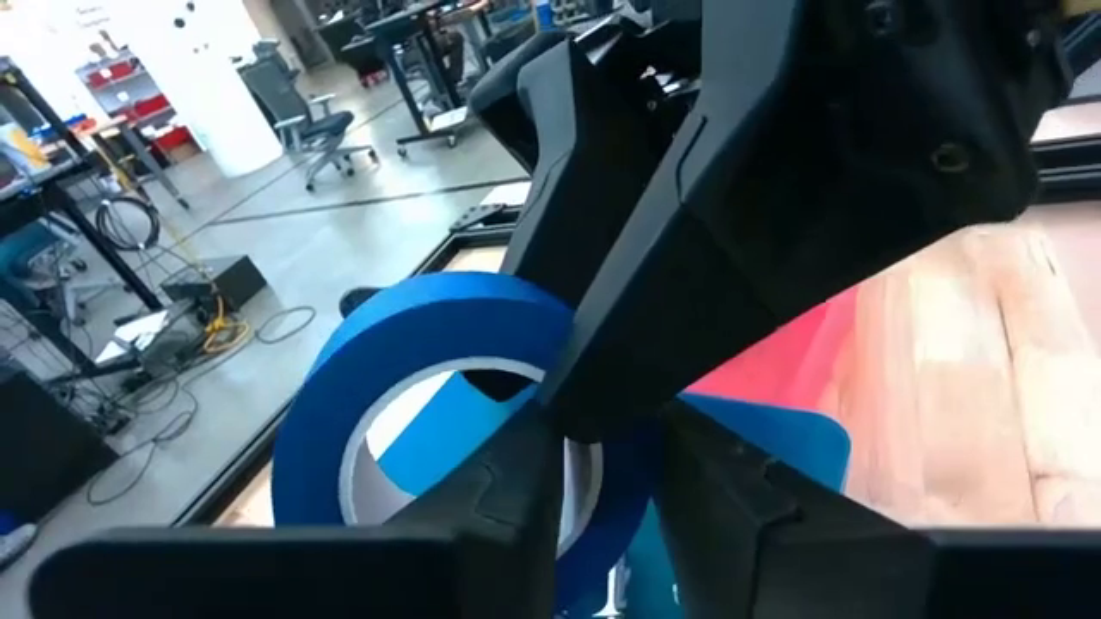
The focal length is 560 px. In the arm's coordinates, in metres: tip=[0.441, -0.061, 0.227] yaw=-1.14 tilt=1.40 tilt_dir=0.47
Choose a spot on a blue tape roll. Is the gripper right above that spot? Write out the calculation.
Blue tape roll: pixel (449, 317)
Spot straight below the gripper: (606, 411)
Gap right in the picture ≈ -0.020 m
Gap up in the picture ≈ -0.010 m, after correcting for the viewing angle (in raw pixels, the point is above the landing spot)
Picture right, in the arm's axes = (cos(yaw), sin(yaw)) = (cos(-1.14), sin(-1.14)) = (0.418, -0.909)
Picture up, in the arm's axes = (-sin(yaw), cos(yaw)) = (0.909, 0.418)
Move = gap right × picture right + gap up × picture up = -0.020 × (0.418, -0.909) + (-0.010) × (0.909, 0.418) = (-0.017, 0.014) m
Goal = tip + move = (0.441, -0.061) + (-0.017, 0.014) = (0.424, -0.047) m
Distance to move = √((-0.017)² + 0.014²) = 0.022 m
Lined up (within 0.02 m)? 0.022 ≥ 0.02, so no
